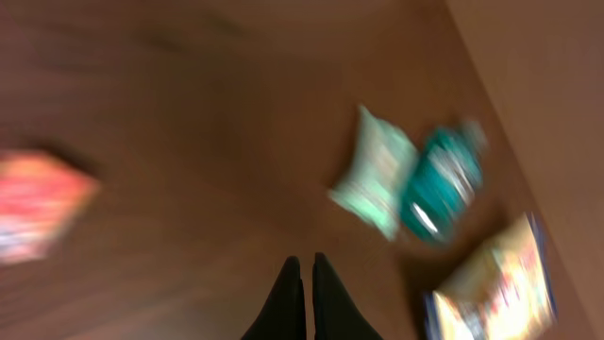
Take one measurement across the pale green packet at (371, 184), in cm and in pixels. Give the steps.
Real span ≈ 12.3 cm
Opposite edges: (360, 218), (393, 125)
Apparent span = sqrt((393 - 360)^2 + (218 - 125)^2) = 99 px
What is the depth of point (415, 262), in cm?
37.7
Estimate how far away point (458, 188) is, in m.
0.377
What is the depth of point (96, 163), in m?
0.276
